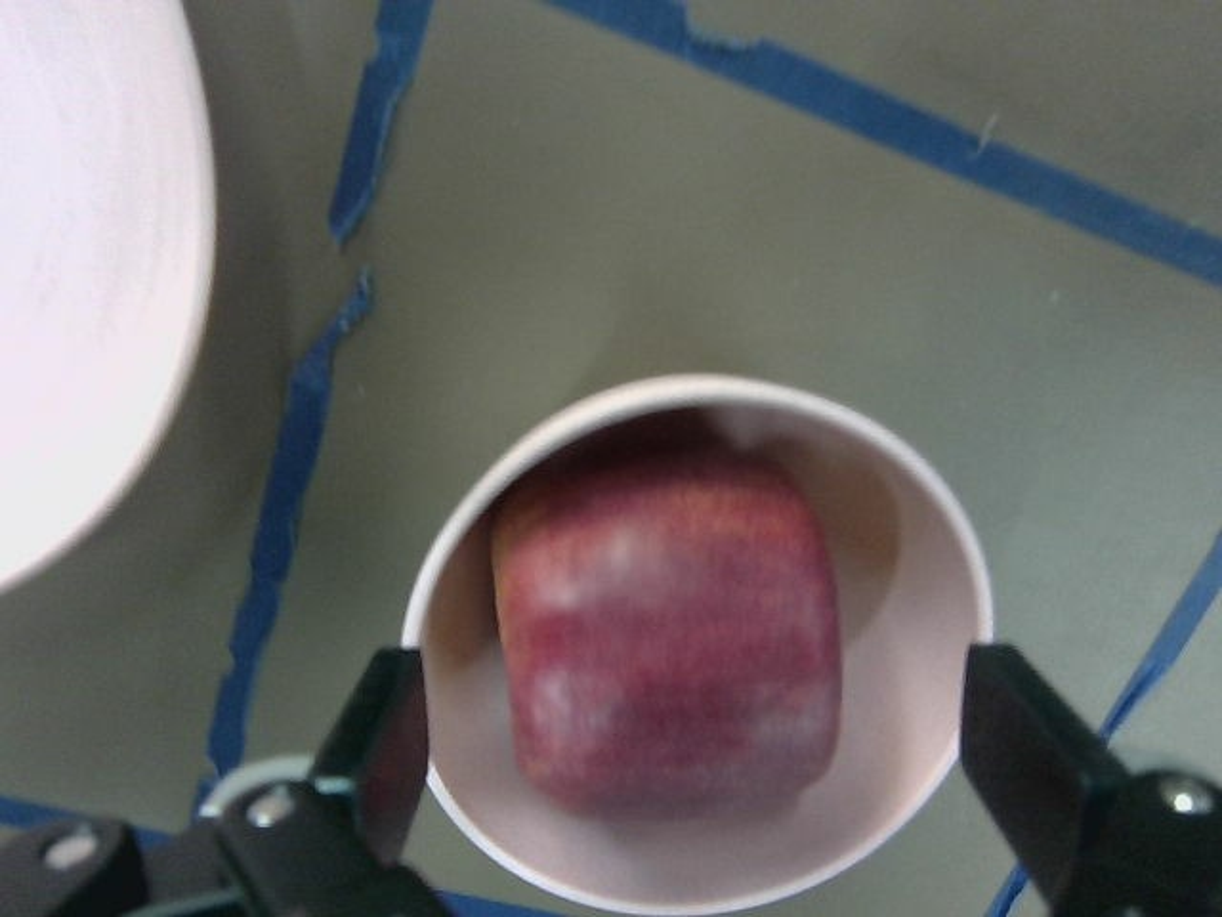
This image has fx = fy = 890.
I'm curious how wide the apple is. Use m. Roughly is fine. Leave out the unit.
0.06
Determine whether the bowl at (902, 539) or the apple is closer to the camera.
apple
